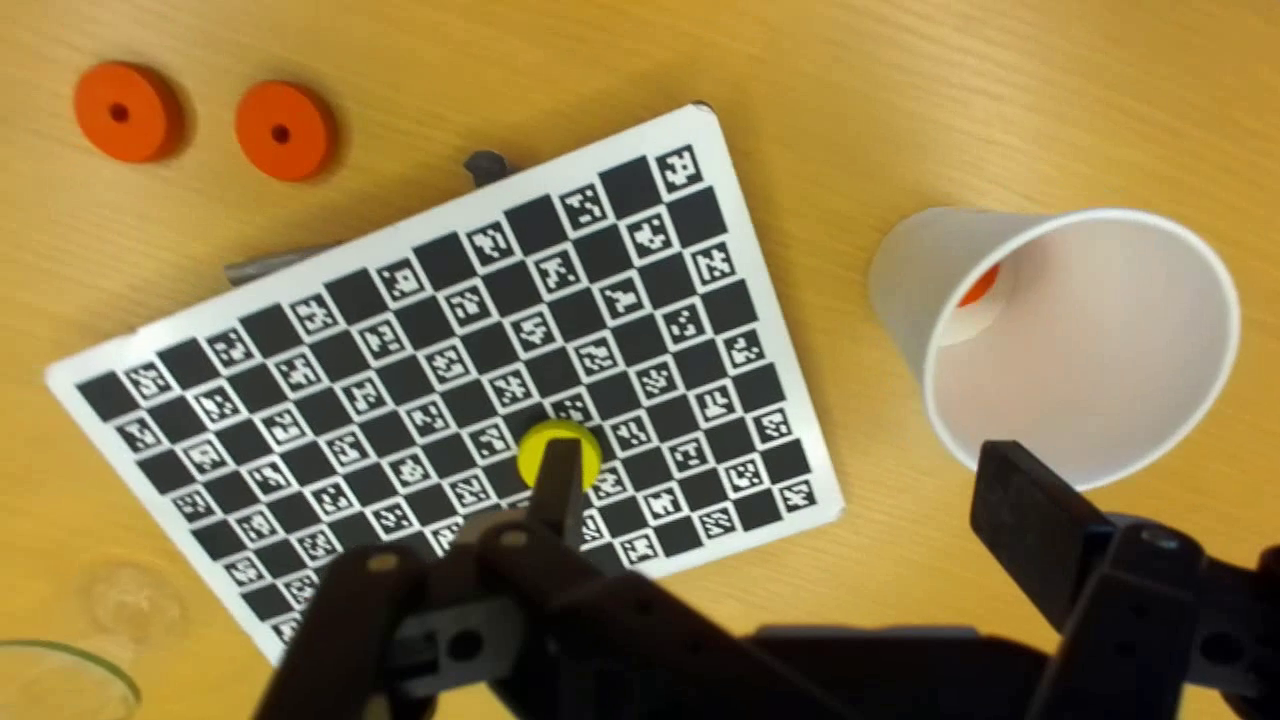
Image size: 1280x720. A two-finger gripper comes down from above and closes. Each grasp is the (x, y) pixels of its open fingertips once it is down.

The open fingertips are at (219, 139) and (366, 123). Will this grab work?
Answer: Yes

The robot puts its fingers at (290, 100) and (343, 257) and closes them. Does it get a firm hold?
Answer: No

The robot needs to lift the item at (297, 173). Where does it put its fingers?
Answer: [[272, 52], [310, 205]]

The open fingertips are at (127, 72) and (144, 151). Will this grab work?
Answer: No

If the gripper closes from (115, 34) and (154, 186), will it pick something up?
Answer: Yes

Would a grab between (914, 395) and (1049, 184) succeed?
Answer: Yes

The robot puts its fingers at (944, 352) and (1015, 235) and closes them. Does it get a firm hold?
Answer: No

